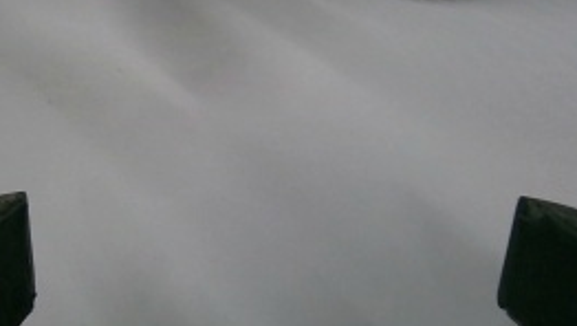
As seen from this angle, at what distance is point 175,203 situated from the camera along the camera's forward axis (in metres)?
0.148

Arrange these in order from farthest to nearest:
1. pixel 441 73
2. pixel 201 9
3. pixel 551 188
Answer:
pixel 201 9
pixel 441 73
pixel 551 188

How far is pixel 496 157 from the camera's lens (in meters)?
0.163

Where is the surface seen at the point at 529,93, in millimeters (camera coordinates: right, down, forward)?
(82, -24, 181)

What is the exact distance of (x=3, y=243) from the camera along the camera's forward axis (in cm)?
7.2

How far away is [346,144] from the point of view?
0.539 ft

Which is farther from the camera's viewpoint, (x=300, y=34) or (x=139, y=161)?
(x=300, y=34)

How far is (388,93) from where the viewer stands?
17.9cm

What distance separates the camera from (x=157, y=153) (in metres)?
0.160

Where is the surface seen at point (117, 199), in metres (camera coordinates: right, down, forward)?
(-0.055, 0.012, 0.149)

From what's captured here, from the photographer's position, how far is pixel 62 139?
163 millimetres

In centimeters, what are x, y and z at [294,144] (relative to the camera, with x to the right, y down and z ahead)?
(0.1, -0.6, 16.4)

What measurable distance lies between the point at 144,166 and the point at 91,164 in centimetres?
1.9

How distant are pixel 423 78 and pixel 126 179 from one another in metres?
0.112

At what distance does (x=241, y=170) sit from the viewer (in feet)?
0.513

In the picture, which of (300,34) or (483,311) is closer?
(483,311)

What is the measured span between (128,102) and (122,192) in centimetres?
4.1

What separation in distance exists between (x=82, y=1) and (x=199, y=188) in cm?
12.3

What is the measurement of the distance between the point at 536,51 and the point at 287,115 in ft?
0.322

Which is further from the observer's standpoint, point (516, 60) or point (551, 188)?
point (516, 60)

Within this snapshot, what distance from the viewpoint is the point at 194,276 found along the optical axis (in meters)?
0.134

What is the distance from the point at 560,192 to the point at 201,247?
0.109 m

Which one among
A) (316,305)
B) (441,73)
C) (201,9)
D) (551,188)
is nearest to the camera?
(316,305)
